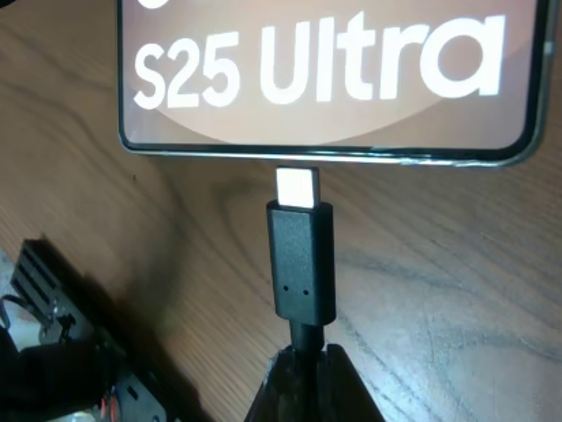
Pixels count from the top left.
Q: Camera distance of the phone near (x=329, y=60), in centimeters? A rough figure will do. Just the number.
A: 7
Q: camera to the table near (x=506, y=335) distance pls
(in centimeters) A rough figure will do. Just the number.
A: 24
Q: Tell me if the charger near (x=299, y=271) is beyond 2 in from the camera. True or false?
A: True
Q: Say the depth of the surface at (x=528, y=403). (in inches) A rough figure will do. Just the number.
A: 9
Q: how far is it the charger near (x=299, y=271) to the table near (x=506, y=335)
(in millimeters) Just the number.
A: 205
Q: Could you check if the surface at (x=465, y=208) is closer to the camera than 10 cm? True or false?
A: False
